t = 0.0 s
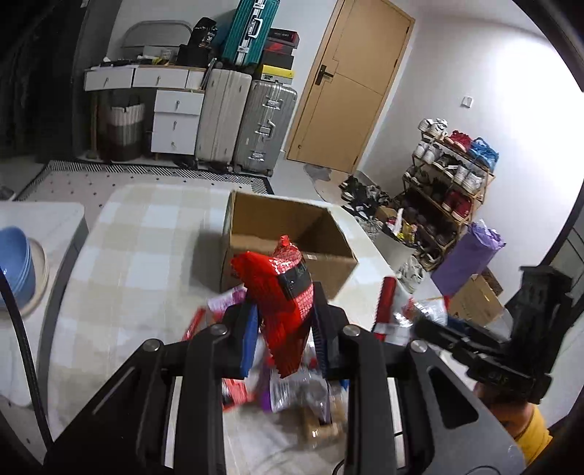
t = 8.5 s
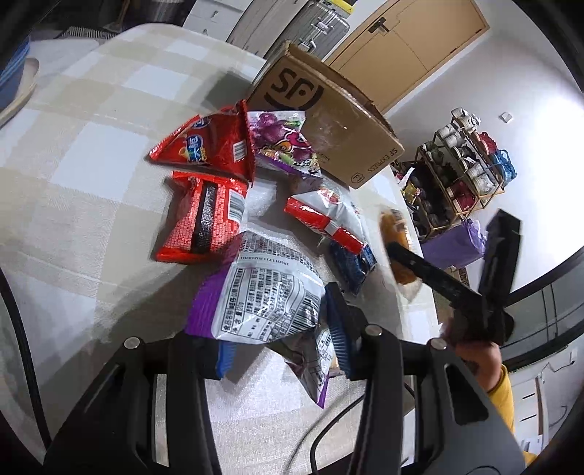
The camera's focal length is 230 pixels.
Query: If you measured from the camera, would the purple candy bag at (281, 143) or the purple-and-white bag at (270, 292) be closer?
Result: The purple-and-white bag.
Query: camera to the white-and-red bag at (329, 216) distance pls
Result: 0.17 m.
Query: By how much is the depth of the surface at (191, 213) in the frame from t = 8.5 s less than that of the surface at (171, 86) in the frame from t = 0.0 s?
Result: 1.19 m.
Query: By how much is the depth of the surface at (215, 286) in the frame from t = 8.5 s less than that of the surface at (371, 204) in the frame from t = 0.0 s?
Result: 2.19 m.
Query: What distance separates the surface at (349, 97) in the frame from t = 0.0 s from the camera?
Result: 2.40 m.
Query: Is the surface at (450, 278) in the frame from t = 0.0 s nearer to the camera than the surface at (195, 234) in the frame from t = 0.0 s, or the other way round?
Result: The surface at (195, 234) in the frame from t = 0.0 s.
